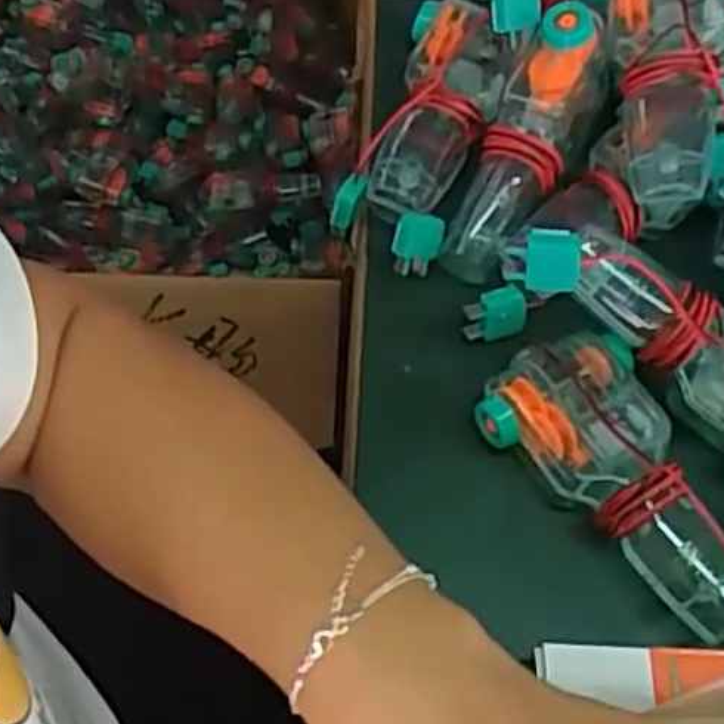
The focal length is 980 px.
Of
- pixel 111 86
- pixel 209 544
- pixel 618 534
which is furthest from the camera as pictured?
pixel 111 86

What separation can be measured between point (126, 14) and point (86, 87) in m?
0.123

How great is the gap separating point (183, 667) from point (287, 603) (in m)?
0.234

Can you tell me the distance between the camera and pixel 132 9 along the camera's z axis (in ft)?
3.528

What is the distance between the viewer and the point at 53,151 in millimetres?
1035

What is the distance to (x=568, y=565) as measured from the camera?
393mm

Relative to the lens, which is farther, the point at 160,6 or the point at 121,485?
the point at 160,6

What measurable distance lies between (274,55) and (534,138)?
2.416 ft

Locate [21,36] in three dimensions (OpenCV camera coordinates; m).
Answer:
(-0.371, -0.355, 1.050)

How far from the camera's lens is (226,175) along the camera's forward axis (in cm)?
103.0

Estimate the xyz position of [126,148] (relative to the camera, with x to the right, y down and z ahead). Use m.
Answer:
(-0.255, -0.231, 1.050)

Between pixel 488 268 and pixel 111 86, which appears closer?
pixel 488 268

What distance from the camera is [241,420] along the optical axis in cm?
31.7

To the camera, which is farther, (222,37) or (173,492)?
(222,37)

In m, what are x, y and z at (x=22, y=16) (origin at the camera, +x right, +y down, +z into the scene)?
(-0.368, -0.375, 1.048)

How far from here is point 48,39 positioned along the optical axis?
104.7 cm

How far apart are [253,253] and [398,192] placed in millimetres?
620

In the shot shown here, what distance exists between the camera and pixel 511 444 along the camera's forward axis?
0.386 m

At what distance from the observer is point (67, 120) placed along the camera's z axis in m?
1.025

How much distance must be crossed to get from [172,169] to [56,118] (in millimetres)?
134

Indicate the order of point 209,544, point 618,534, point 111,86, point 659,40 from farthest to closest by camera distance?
point 111,86 > point 659,40 > point 618,534 > point 209,544

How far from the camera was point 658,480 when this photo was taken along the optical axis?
1.194 ft
